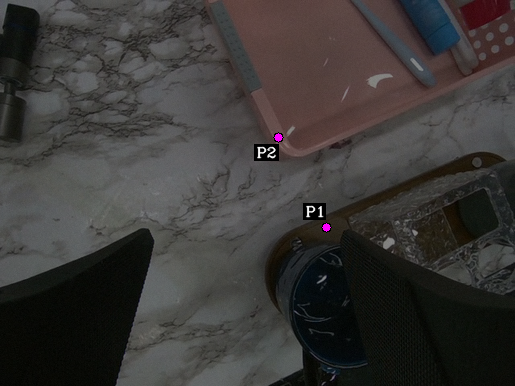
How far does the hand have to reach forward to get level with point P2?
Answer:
119 mm.
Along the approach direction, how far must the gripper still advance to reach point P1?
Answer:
97 mm.
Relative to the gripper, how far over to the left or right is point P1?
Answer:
Right 73 mm.
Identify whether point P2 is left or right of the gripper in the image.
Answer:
Right.
